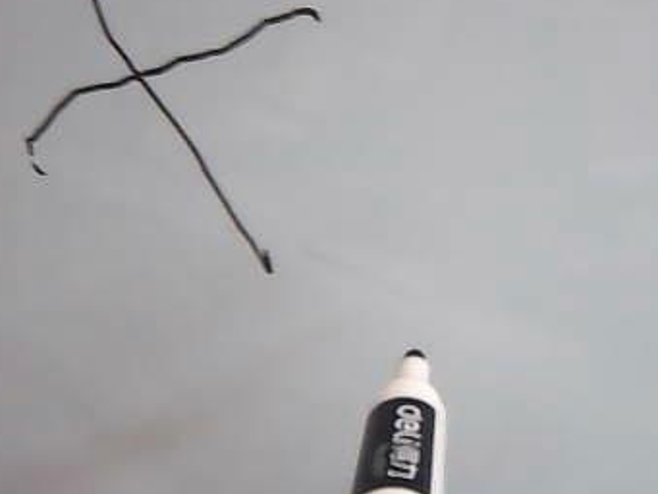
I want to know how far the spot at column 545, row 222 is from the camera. 0.320 meters
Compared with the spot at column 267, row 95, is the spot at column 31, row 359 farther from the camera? yes
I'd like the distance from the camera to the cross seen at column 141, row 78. 0.373 meters
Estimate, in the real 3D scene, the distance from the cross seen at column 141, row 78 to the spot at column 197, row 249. 0.072 meters
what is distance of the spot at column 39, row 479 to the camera 0.434 meters
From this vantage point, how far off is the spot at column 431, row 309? 0.344 meters
